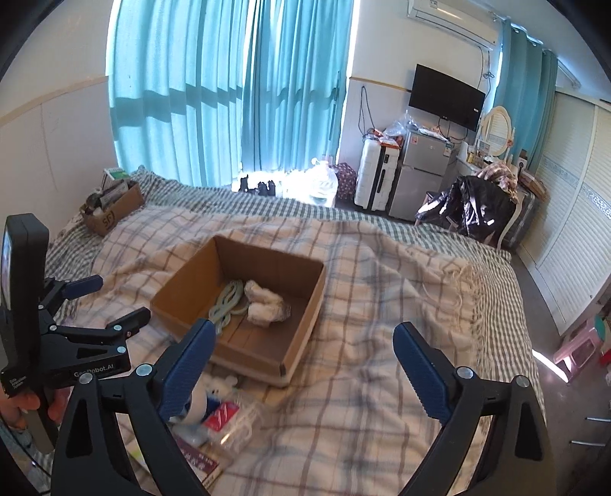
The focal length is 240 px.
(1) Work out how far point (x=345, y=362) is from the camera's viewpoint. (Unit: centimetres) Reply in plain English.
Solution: In this image, the depth of point (x=345, y=362) is roughly 35.0 centimetres.
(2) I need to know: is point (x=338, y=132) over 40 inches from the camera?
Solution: yes
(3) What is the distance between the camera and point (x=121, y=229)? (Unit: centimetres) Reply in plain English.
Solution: In this image, the depth of point (x=121, y=229) is roughly 47.5 centimetres.
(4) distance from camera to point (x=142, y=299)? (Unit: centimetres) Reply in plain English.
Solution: The distance between the lens and point (x=142, y=299) is 35.5 centimetres.
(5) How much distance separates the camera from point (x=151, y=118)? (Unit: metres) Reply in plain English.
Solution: The camera is separated from point (x=151, y=118) by 0.869 metres.
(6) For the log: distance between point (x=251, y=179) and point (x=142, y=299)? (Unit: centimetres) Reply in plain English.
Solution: Straight-line distance, point (x=251, y=179) to point (x=142, y=299): 210.5 centimetres.
